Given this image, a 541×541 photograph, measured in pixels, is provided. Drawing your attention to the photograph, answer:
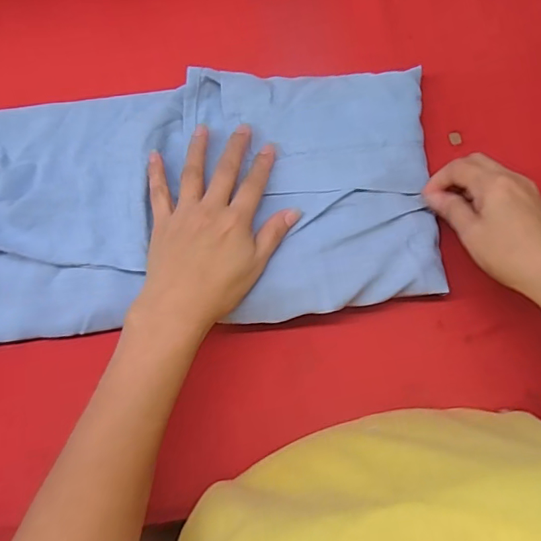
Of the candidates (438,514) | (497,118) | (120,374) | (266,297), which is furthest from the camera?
(497,118)

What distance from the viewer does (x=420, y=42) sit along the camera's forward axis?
0.415 meters

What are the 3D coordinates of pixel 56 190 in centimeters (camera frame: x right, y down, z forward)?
(-17.9, -7.0, 40.5)

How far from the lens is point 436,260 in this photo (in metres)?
0.381

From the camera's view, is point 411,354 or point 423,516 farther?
point 411,354

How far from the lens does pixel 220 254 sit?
0.343 metres

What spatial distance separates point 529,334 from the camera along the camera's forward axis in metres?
0.380

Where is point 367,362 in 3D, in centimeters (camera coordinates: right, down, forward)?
(8.1, 7.3, 40.8)

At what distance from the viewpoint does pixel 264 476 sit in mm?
325

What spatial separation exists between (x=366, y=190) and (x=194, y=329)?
17.1 centimetres

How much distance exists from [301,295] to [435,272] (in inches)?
4.22

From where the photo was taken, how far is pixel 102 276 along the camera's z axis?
38.6 cm

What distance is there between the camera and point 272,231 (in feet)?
1.195

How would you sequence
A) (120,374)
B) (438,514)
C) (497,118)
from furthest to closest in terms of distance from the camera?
(497,118) > (120,374) > (438,514)

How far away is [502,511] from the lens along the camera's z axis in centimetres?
21.6

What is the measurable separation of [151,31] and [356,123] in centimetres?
22.6

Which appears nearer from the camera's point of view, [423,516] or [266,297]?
[423,516]

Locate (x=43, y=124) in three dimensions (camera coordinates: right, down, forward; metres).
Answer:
(-0.202, -0.132, 0.422)

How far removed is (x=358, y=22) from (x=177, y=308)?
0.307 meters

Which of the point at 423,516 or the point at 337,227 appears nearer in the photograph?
the point at 423,516

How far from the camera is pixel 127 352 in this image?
32.5cm

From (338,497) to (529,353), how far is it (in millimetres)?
213

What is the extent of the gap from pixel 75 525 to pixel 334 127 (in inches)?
12.57
